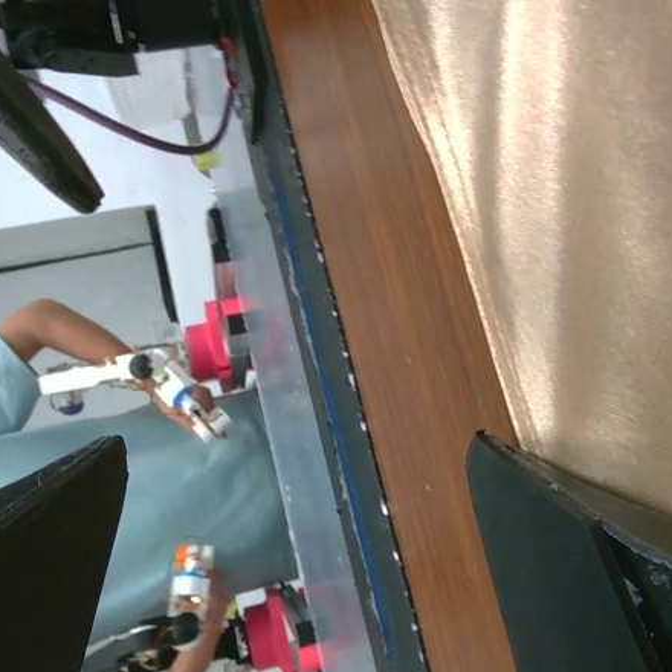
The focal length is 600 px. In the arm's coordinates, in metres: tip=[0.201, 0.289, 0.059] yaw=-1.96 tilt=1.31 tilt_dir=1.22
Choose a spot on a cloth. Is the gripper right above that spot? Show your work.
Cloth: pixel (610, 229)
Where the gripper would land: (493, 401)
Error right in the image: about 0.013 m
Error up in the image: about 0.067 m
Image right, in the arm's axes = (cos(yaw), sin(yaw)) = (cos(-1.96), sin(-1.96)) = (-0.379, -0.925)
Image up, in the arm's axes = (-sin(yaw), cos(yaw)) = (0.925, -0.379)
Move = error right * image right + error up * image up = 0.013 * (-0.379, -0.925) + 0.067 * (0.925, -0.379) = (0.057, -0.037) m
Goal = tip + move = (0.201, 0.289) + (0.057, -0.037) = (0.258, 0.252) m
Length of the move = sqrt(0.057^2 + (-0.037)^2) = 0.068 m
Lined up (within 0.02 m)? 0.068 >= 0.02, so no
